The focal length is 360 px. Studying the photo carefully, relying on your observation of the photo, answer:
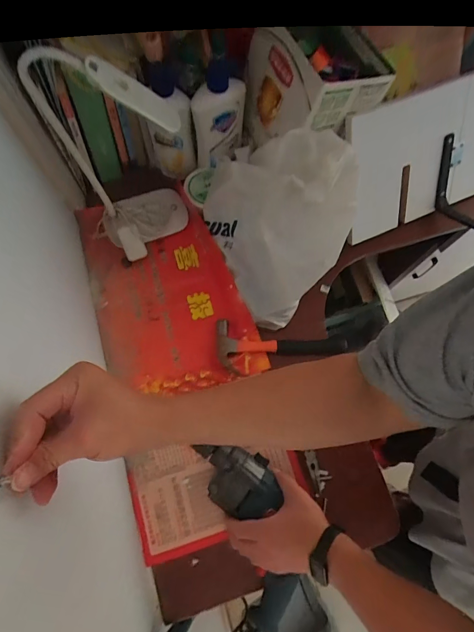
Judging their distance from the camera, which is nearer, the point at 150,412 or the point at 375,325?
the point at 150,412

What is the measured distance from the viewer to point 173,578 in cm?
55.2

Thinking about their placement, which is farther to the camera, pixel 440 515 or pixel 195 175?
pixel 195 175

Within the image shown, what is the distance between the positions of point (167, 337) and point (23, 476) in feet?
1.266

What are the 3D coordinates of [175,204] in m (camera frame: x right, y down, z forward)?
(-0.128, -0.232, 0.744)

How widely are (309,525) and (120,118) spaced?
0.748 m

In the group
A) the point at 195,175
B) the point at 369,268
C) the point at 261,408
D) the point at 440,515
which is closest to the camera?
the point at 261,408

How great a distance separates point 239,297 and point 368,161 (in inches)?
12.85

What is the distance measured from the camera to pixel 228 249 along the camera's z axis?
2.181 feet

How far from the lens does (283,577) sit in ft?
1.664

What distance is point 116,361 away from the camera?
2.161 ft

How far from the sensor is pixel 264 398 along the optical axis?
361 millimetres

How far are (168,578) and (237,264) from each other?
52.2 cm

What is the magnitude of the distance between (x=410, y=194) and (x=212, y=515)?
0.698 meters

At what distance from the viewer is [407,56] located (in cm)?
59.7

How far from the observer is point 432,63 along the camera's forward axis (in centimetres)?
67.7

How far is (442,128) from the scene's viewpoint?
638 mm

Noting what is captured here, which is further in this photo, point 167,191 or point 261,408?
point 167,191

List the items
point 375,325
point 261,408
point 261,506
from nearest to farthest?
point 261,408, point 261,506, point 375,325

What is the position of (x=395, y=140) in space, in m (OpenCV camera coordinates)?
(0.271, -0.300, 0.611)

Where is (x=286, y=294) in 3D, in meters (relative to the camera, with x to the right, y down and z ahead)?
(0.086, -0.037, 0.616)

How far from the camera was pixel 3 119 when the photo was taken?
50.0cm

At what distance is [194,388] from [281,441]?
0.304 m
